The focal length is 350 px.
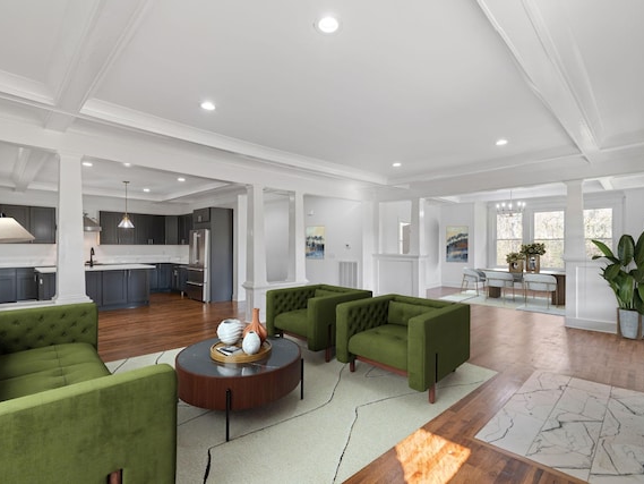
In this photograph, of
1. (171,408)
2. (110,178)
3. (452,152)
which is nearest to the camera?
(171,408)

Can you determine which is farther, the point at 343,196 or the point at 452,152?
the point at 343,196

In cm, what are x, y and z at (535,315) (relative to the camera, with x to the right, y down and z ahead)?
(386, 133, 641)

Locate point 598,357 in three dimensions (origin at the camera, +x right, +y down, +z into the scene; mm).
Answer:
(3212, 1344, 4142)

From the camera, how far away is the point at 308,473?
2.07 meters

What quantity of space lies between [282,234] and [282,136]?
5.45 metres

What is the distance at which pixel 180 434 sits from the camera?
8.05 feet

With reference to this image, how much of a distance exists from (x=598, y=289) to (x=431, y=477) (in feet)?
16.3

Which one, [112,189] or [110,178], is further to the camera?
[112,189]

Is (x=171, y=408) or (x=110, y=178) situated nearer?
(x=171, y=408)

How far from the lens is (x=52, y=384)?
214 cm

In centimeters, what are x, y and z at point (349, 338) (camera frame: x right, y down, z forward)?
(27, 95, 349)

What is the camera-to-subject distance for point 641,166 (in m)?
4.83

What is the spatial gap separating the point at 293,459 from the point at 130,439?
3.43 ft

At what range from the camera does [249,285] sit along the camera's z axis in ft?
19.1

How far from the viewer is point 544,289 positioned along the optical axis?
280 inches

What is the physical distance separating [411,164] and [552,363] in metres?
3.52

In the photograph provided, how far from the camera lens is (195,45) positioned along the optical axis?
2344 mm

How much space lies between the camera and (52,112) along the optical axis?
10.5ft

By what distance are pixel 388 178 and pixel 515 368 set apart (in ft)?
14.5

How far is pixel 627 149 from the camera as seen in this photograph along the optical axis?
460 centimetres

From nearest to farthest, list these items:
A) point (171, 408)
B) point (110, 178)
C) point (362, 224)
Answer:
1. point (171, 408)
2. point (110, 178)
3. point (362, 224)

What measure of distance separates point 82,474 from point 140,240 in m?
8.67
